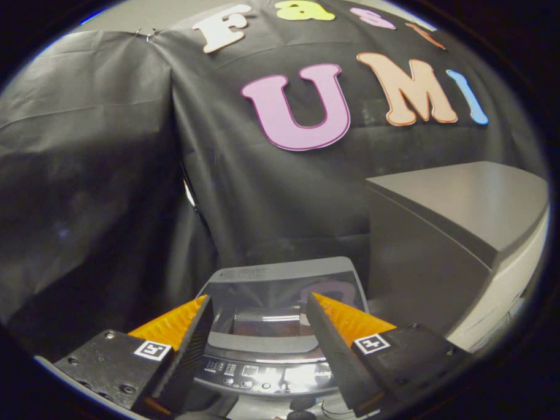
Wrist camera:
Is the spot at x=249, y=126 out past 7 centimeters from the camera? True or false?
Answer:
true
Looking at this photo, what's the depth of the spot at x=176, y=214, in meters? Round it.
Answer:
0.17 meters
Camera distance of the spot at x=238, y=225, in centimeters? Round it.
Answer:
20 centimeters
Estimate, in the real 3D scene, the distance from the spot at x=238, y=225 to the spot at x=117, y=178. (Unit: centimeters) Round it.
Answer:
13 centimeters
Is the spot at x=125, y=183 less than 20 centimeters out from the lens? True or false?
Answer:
true
